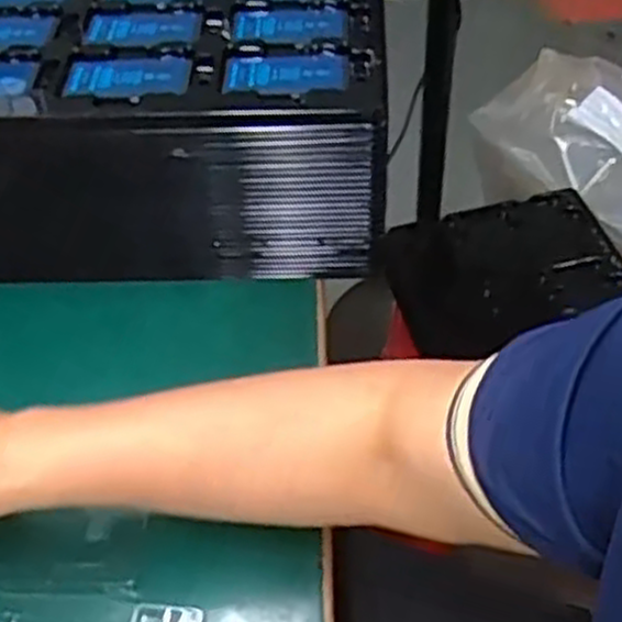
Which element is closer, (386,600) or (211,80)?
(386,600)

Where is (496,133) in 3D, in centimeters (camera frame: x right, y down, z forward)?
(23.3, -22.4, 109.1)

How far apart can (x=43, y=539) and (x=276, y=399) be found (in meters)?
0.172

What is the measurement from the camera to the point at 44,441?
0.449 metres

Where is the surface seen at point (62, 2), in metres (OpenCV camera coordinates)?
(-0.191, -0.237, 0.665)

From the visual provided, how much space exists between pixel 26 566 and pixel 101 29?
377 mm

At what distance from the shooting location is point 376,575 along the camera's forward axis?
1.670ft

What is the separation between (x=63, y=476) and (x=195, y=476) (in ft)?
0.219

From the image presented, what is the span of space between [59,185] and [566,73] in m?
0.677

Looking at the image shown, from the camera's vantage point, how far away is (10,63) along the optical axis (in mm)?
608

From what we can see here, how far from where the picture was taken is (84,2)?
658 mm

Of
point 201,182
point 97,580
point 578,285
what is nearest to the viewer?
point 97,580

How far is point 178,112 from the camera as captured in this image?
553 millimetres

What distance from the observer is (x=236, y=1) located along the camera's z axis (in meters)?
0.648

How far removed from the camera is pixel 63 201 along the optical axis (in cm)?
60.4

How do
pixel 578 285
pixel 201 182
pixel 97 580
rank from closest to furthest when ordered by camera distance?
pixel 97 580 → pixel 201 182 → pixel 578 285

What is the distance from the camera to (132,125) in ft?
1.836

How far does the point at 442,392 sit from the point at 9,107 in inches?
13.25

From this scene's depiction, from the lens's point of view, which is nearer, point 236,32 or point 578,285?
point 236,32

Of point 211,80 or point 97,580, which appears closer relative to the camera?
point 97,580

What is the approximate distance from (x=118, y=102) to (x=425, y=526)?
1.114 feet

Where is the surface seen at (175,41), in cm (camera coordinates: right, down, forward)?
(-9.7, -19.2, 61.5)

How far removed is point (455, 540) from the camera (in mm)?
450
